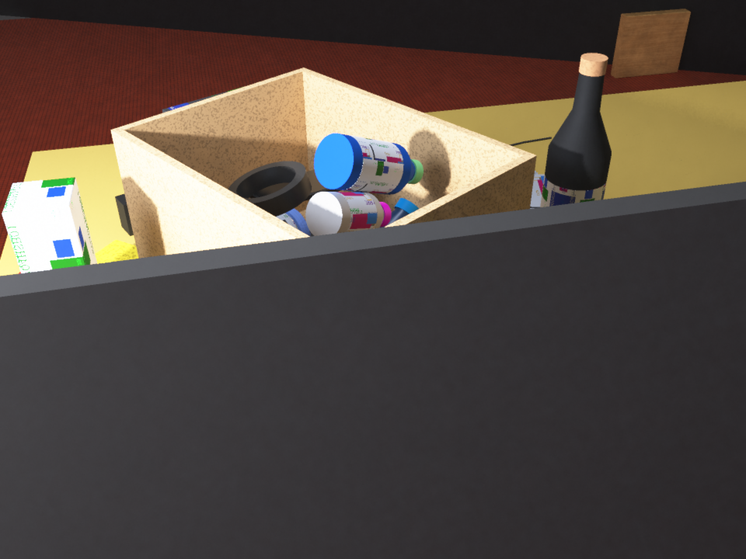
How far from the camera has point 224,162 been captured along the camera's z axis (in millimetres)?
1046

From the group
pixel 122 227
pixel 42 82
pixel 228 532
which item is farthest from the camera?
pixel 42 82

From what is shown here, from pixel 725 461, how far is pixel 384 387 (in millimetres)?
315

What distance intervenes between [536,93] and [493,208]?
3178 millimetres

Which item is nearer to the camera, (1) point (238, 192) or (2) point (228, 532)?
(2) point (228, 532)

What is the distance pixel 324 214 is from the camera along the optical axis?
82.8 cm

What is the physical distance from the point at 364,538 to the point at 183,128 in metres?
0.61

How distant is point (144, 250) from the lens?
1.00 m

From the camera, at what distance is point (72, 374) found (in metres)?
0.43

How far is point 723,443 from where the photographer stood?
603 millimetres

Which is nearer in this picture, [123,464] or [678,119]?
[123,464]

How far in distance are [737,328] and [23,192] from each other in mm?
703

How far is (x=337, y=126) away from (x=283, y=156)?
3.89 inches

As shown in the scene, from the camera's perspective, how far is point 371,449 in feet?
1.69

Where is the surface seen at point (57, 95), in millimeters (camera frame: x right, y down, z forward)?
(-1575, -916, 3845)

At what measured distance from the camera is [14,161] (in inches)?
127.82

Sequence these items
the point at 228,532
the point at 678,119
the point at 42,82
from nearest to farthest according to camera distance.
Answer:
the point at 228,532 < the point at 678,119 < the point at 42,82

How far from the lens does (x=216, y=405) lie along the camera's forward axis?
1.516ft

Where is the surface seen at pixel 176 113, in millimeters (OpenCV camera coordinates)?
(-246, -207, 961)

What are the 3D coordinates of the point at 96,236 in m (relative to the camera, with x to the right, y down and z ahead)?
(-0.409, -0.064, 1.141)

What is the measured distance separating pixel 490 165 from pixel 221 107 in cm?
36.4

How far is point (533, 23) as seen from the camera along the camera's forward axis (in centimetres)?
414.6
